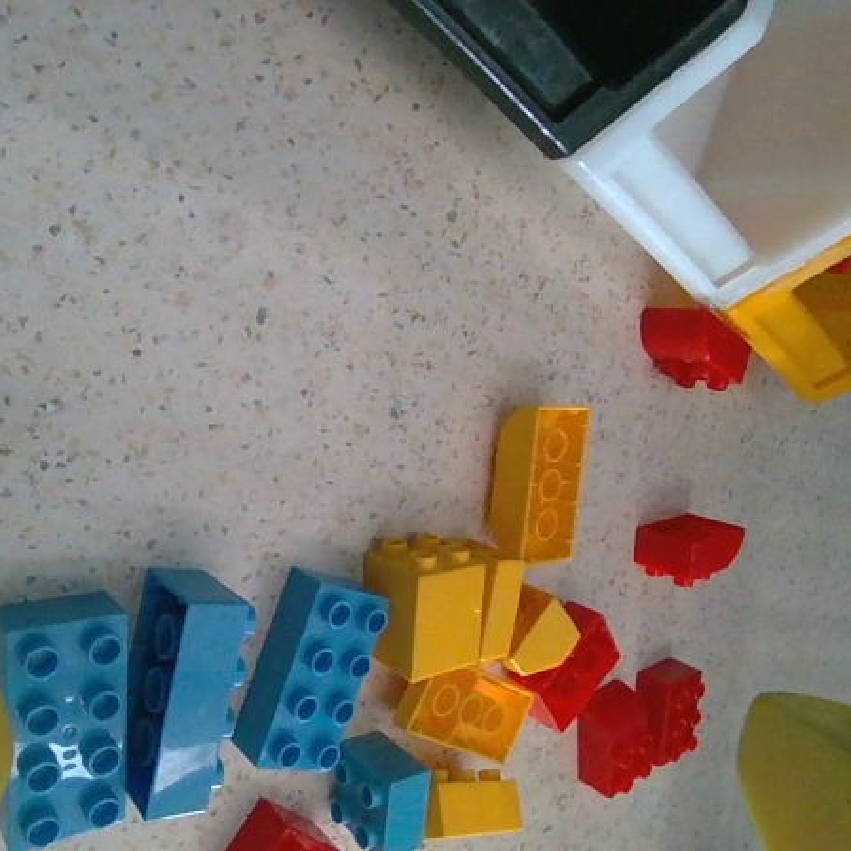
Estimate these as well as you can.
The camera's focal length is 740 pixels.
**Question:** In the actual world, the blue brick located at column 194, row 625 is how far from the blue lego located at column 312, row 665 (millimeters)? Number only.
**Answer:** 51

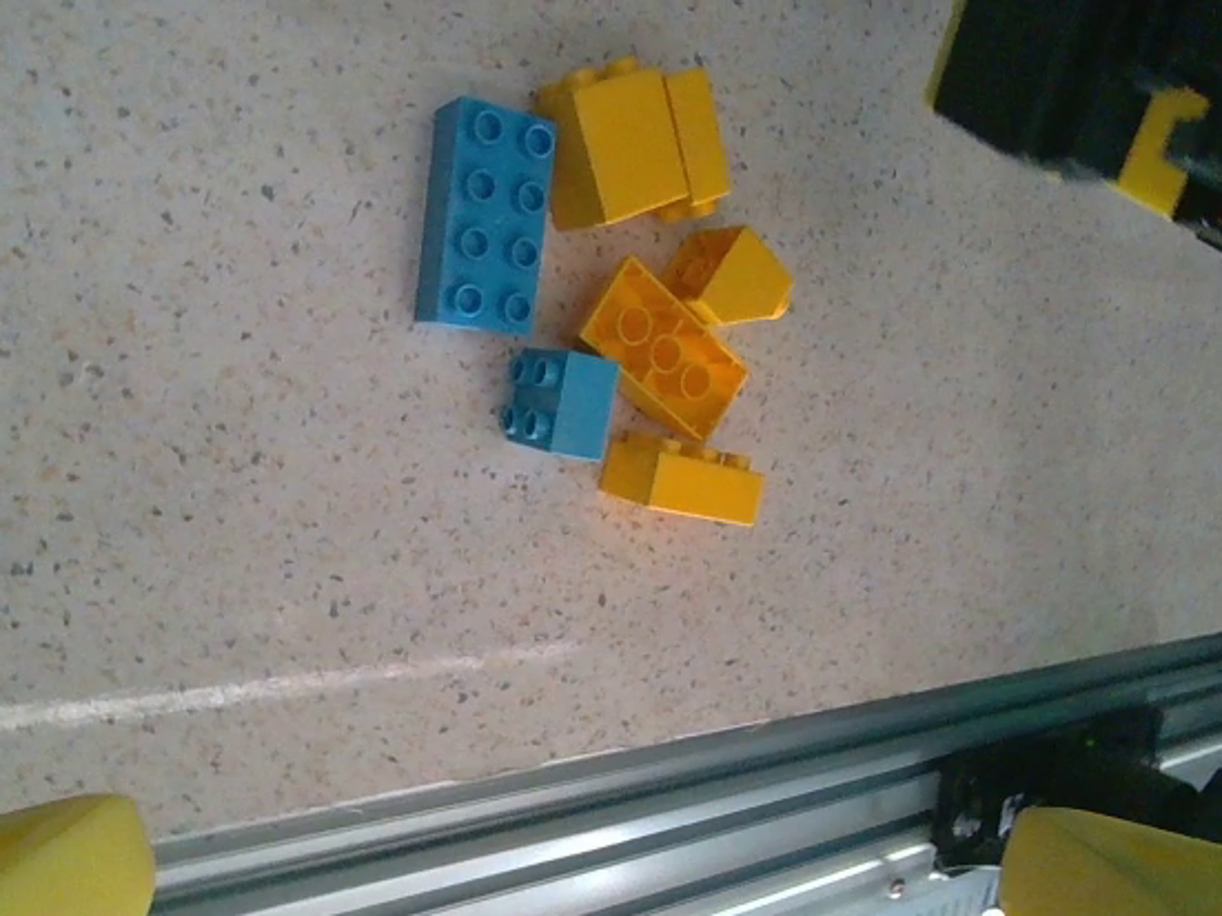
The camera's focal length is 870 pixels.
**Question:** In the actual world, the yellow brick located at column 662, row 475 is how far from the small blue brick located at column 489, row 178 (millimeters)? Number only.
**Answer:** 106

